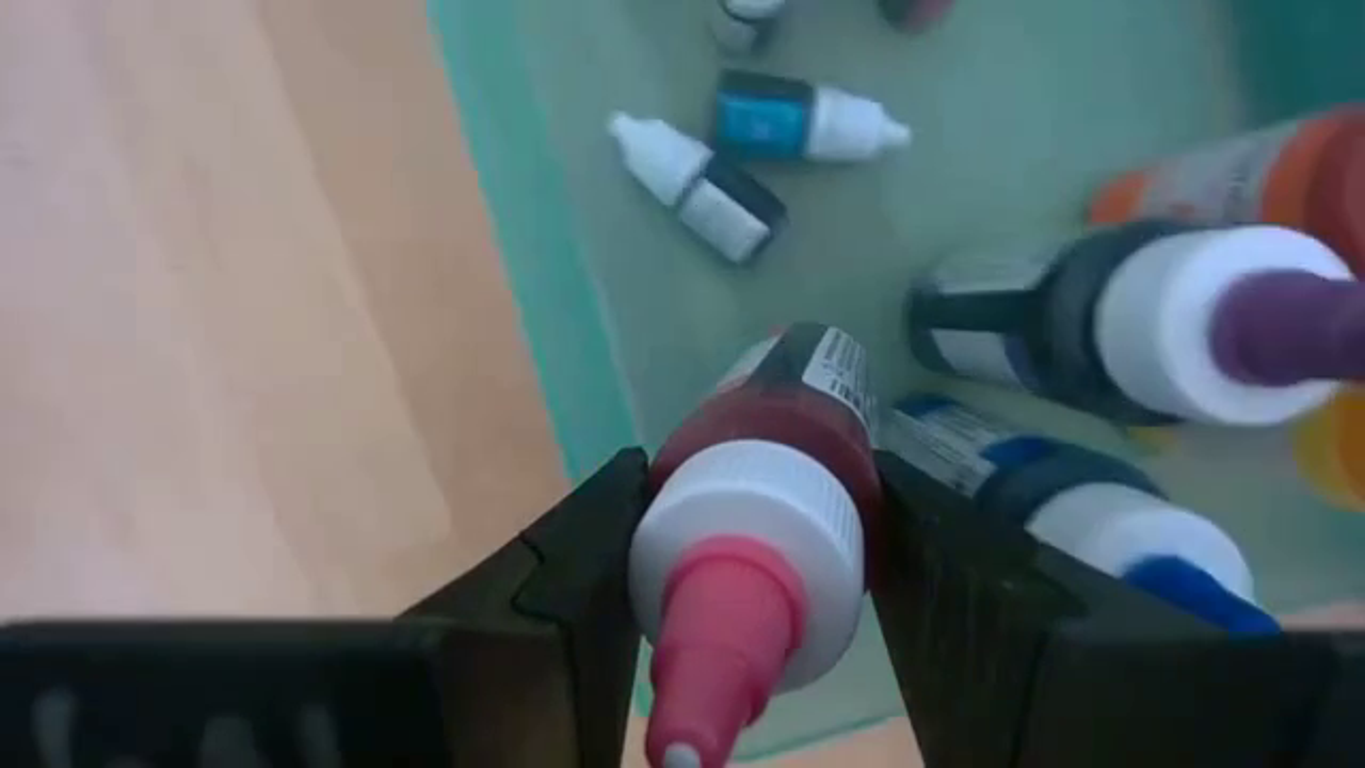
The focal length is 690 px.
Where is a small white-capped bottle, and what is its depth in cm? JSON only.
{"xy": [721, 203], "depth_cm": 17.1}
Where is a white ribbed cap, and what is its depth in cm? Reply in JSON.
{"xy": [751, 489], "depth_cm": 7.4}
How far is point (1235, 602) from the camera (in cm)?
8.8
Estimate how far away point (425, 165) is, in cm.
18.0
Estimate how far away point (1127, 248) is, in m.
0.114
